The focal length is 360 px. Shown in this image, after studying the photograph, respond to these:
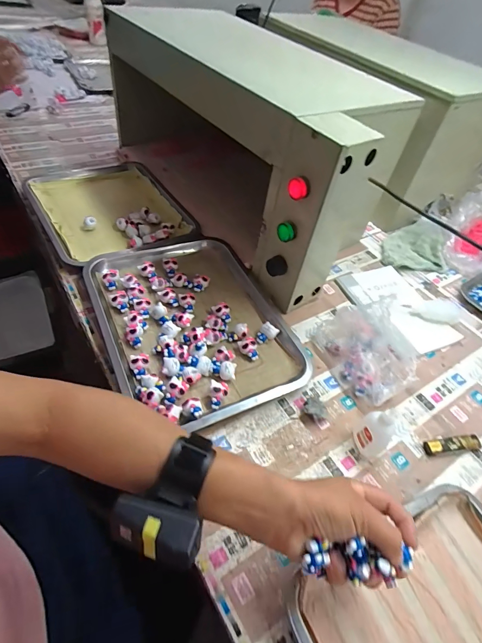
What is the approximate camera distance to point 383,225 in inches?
31.87

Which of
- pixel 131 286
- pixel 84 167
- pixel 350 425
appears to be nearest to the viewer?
pixel 350 425

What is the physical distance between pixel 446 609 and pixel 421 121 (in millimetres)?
763

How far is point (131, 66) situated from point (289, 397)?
0.745 metres

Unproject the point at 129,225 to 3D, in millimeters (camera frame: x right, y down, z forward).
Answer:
(-218, -189, 703)

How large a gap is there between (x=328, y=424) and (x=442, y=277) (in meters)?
0.452

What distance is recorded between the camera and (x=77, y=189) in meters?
0.777

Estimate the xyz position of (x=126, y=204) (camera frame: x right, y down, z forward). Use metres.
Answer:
(-0.239, -0.244, 0.750)

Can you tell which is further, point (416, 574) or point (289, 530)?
point (416, 574)

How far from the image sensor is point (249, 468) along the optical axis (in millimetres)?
306

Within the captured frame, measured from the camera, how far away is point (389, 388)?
486 mm

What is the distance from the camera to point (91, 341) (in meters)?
0.523

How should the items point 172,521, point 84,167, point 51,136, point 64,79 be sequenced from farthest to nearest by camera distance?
point 64,79 > point 51,136 > point 84,167 > point 172,521

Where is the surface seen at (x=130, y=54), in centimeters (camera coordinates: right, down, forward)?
(-22.6, -54.6, 73.6)

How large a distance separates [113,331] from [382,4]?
1.612 meters

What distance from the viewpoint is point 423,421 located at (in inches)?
19.88

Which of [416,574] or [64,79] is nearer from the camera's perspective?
[416,574]

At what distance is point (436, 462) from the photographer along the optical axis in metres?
0.467

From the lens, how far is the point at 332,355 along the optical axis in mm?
547

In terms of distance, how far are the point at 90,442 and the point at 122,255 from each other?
0.410 m

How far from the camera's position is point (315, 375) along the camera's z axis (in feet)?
1.745

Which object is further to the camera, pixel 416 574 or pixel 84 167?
pixel 84 167

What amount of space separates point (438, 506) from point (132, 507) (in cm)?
34.8
